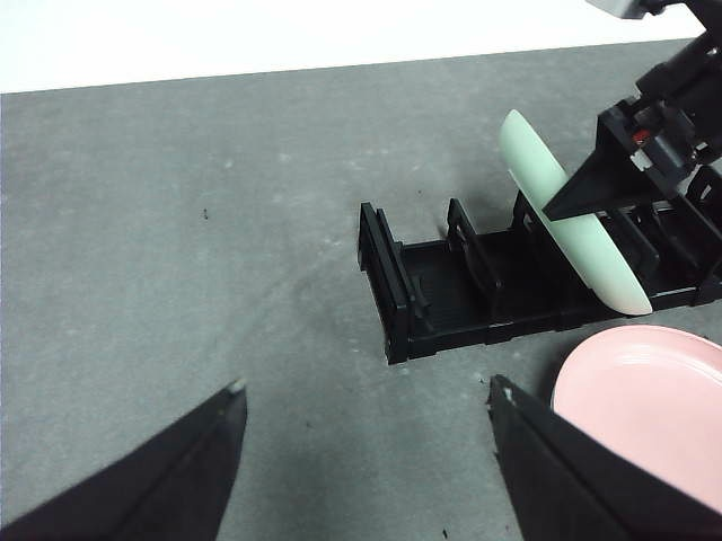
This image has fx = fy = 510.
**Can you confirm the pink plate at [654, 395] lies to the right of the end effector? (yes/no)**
yes

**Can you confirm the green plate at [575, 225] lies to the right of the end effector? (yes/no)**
yes

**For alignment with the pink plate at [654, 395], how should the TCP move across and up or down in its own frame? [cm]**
right by 23.2 cm; down by 17.1 cm

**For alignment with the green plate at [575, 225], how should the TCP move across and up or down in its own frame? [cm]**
right by 13.8 cm; down by 2.2 cm

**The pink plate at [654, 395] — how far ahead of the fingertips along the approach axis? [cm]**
25.4 cm

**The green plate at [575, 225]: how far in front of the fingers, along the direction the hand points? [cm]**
23.0 cm

